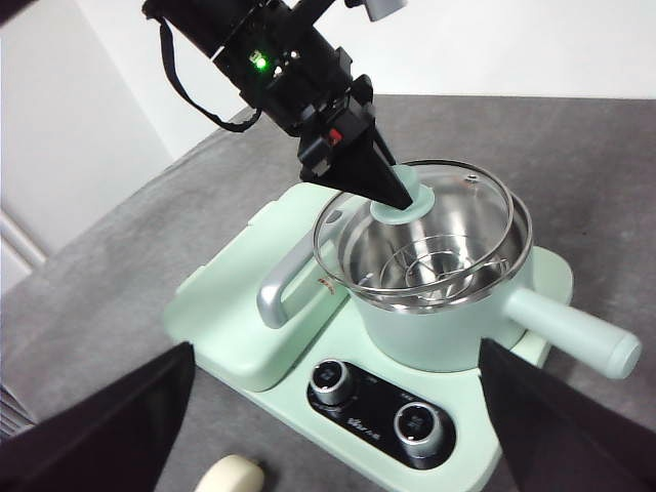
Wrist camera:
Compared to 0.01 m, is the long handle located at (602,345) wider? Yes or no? yes
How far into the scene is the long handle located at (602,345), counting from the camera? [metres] 0.284 m
